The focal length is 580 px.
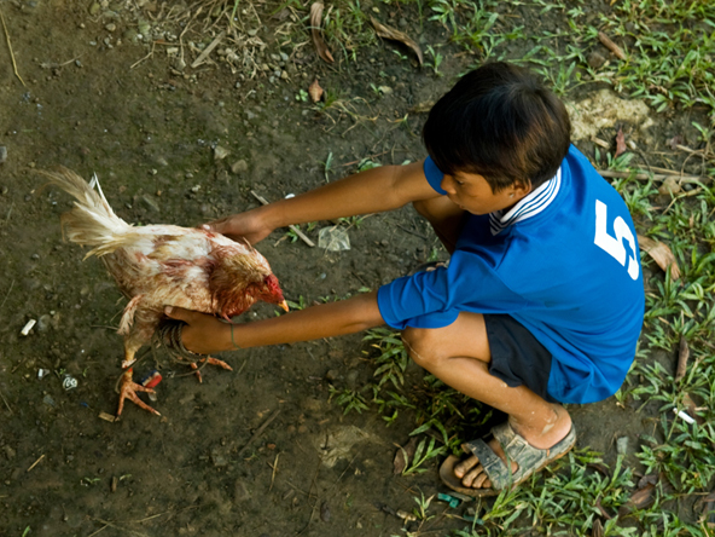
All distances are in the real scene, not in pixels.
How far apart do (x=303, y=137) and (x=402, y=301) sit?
2016 millimetres

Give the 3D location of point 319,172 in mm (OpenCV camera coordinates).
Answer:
(-249, -629, 3789)

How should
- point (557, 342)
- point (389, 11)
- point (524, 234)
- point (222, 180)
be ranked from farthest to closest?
point (389, 11) → point (222, 180) → point (557, 342) → point (524, 234)

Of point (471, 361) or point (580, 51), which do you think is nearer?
point (471, 361)

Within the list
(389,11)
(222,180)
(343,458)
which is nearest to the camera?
(343,458)

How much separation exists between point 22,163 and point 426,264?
2.45 metres

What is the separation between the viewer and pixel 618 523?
290 cm

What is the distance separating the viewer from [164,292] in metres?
2.52

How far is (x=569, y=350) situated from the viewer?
249 cm

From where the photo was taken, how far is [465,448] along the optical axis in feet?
9.56

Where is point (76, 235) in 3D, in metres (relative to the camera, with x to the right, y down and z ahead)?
(-1.23, -0.15, 2.54)

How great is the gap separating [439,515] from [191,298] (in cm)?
160

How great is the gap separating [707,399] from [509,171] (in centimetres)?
220

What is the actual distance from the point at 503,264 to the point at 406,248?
160cm

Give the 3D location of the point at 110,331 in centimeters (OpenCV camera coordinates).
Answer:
(-134, 34, 312)

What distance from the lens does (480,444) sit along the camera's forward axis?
2890 mm

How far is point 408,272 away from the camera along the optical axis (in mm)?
3567

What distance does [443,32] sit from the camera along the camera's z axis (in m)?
4.38

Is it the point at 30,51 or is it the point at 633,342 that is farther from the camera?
the point at 30,51

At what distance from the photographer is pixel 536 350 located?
8.22 feet

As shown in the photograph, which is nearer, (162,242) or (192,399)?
(162,242)

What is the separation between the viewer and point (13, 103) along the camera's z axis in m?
3.53

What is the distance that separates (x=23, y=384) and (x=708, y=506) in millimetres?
3509
